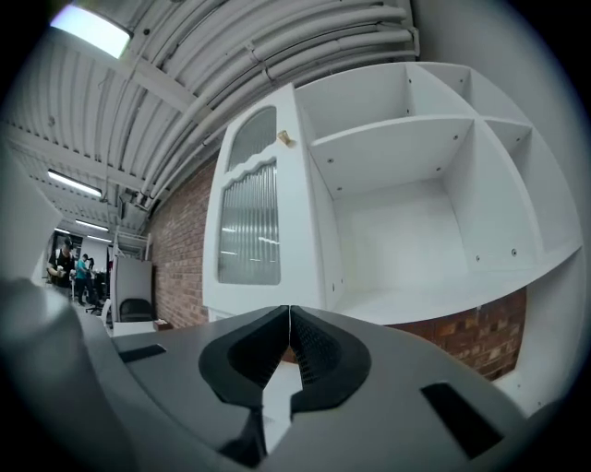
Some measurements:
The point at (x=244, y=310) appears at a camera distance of 23.0 cm.
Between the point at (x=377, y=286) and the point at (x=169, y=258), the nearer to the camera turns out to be the point at (x=377, y=286).
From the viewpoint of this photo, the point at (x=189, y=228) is 106.0 cm away.
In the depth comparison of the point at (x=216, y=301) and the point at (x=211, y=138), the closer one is the point at (x=216, y=301).
